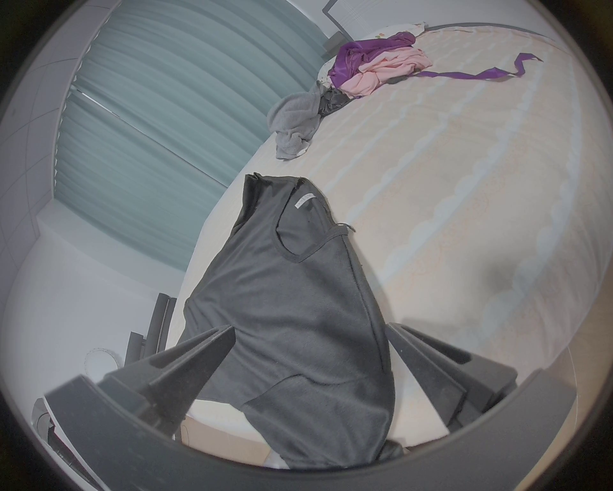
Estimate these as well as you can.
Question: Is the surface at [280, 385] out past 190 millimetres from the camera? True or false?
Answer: False

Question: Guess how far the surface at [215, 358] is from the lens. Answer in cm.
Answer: 6.8 centimetres

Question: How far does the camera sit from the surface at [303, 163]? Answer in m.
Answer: 0.346 metres

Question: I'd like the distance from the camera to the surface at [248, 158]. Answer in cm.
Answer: 145.6 centimetres

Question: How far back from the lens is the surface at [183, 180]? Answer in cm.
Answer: 142.0 centimetres

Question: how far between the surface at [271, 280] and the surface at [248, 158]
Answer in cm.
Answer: 160.8 centimetres

